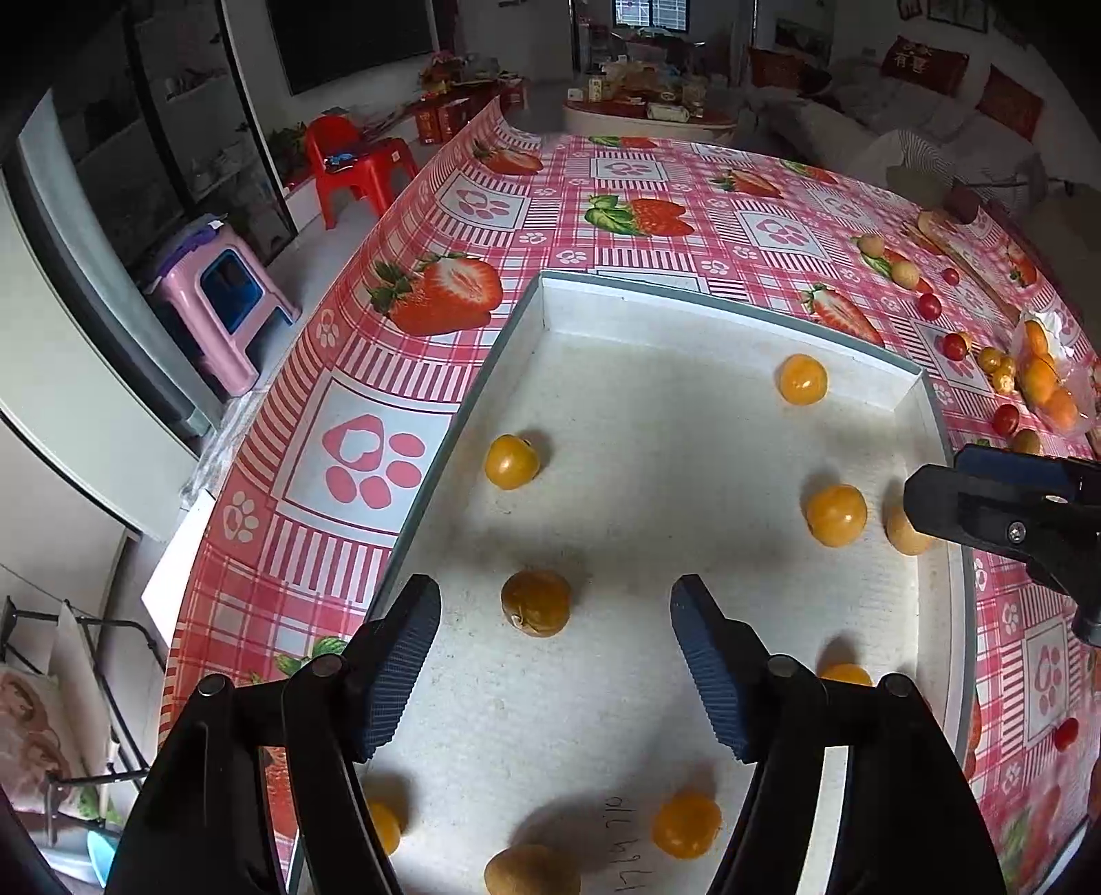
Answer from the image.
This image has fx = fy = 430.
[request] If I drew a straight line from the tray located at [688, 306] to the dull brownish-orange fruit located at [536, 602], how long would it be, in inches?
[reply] 5.8
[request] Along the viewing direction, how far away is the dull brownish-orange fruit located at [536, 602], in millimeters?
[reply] 124
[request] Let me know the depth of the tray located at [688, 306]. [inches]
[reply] 7.2
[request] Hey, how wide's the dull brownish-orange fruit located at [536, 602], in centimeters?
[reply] 2.2
